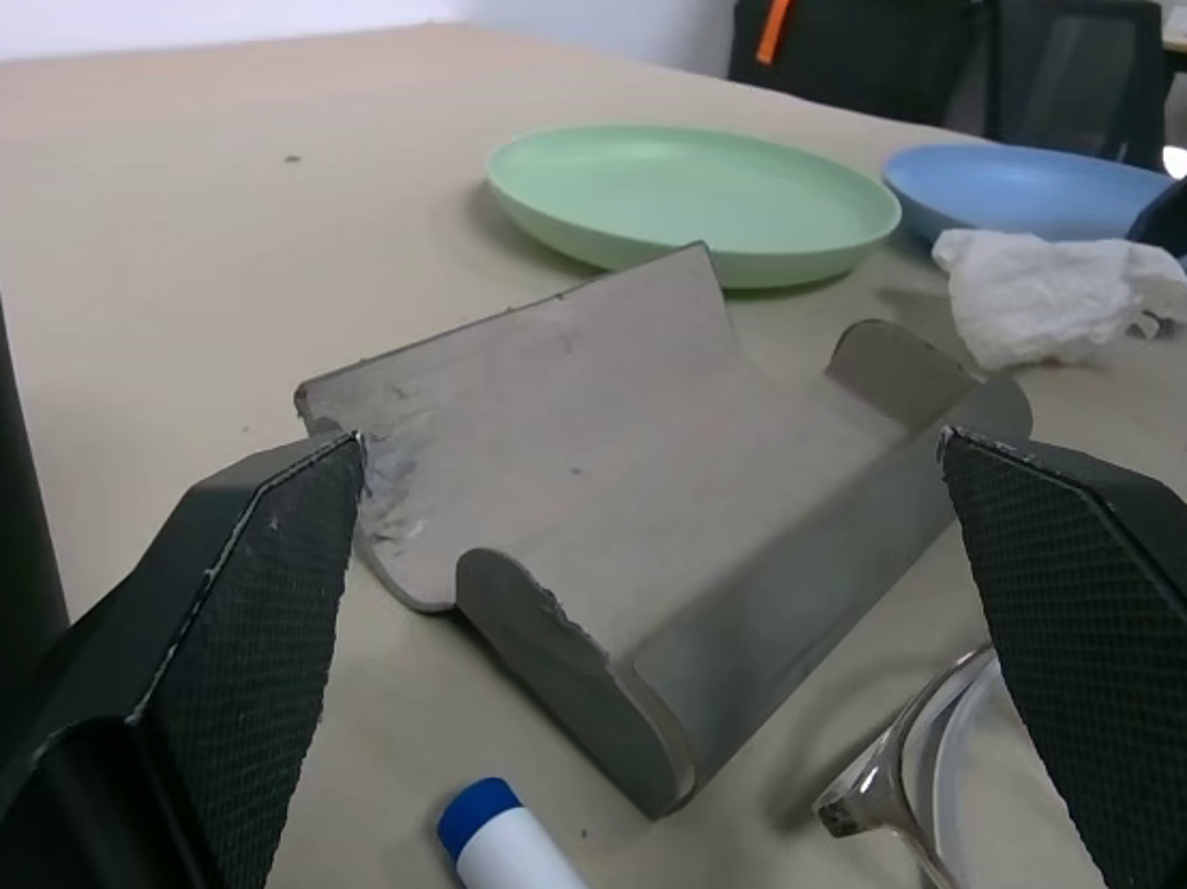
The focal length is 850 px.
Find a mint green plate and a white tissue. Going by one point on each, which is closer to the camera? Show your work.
Mint green plate: at (798, 217), depth ≈ 39.5 cm
White tissue: at (1035, 298), depth ≈ 28.8 cm
Depths: 28.8 < 39.5
Closer to the camera: white tissue
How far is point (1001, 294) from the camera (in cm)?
29.1
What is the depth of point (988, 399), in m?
0.22
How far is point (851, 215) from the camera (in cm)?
38.7
